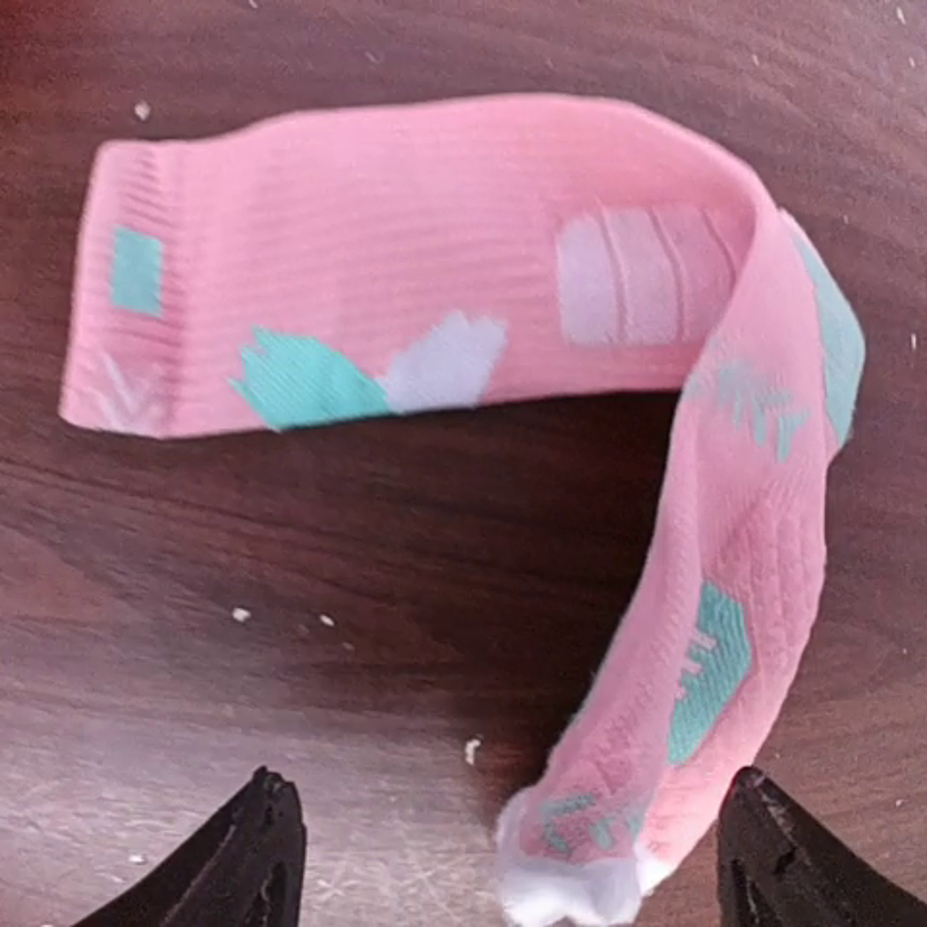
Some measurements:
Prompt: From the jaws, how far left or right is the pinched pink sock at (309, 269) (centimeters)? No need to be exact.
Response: 5 to the left

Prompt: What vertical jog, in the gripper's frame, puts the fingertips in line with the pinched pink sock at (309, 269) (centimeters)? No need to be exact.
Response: 7 up

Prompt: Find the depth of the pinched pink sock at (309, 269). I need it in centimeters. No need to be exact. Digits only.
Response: 15

